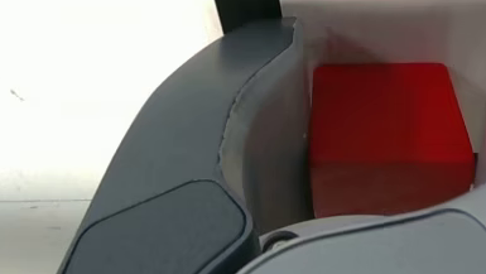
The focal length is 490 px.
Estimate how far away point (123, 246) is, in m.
0.068
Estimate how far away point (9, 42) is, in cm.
15.1
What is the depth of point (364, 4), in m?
0.135
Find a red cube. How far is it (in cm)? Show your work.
Position in the image: (391, 152)
Opposite edges: (310, 141), (467, 135)
Span in the image = √((467 − 310)² + (141 − 135)²) = 157 px
Physical span ≈ 3.9 cm
Depth = focal length × physical span ÷ span in the image = 490 × 3.9 ÷ 157 = 12.2 cm
